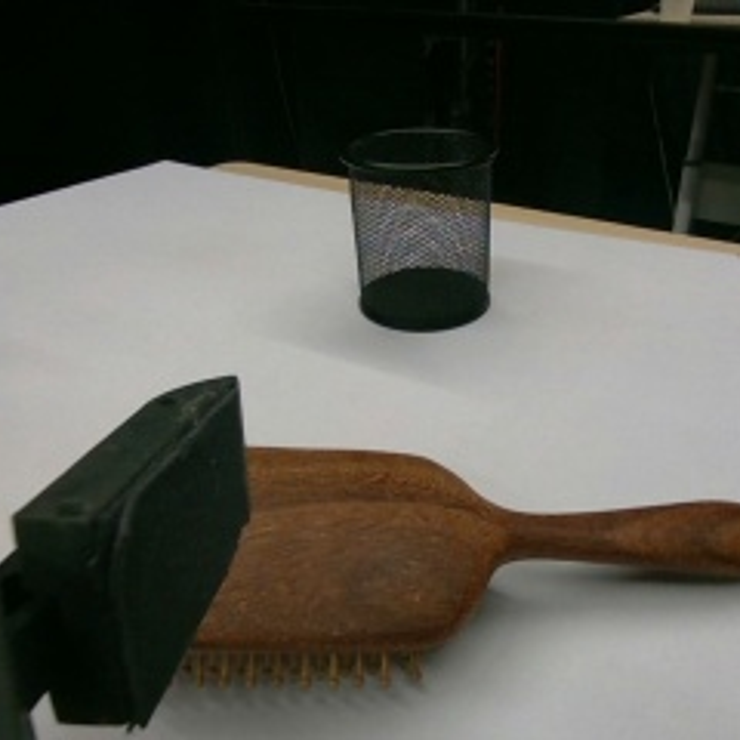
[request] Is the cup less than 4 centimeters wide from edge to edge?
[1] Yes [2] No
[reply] 2
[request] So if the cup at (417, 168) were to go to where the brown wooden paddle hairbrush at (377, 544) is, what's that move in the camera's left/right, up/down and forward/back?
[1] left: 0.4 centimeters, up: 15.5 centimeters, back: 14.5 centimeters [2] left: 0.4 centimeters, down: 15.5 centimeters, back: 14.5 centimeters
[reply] 2
